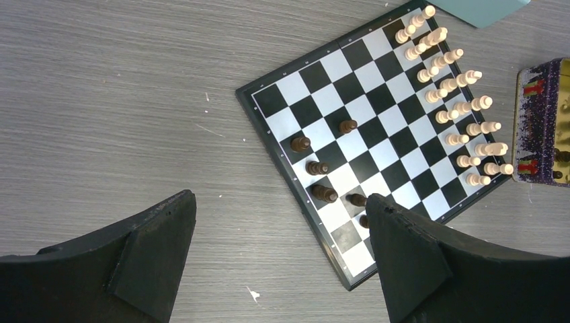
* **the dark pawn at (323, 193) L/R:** right
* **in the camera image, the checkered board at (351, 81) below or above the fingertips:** above
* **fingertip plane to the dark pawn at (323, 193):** 0.094 meters
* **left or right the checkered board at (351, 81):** right
